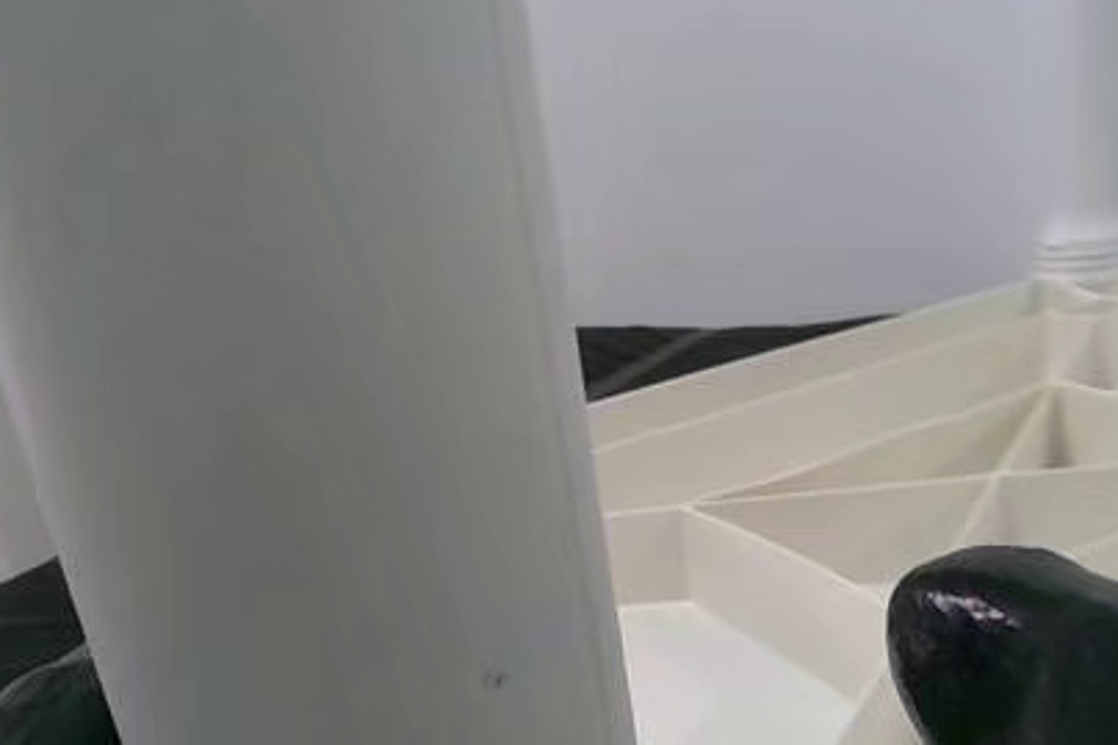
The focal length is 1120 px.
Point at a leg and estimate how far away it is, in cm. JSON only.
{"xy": [314, 491], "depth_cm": 6.1}
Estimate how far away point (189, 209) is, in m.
0.057
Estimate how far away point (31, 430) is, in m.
0.065
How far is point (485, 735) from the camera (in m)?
0.067
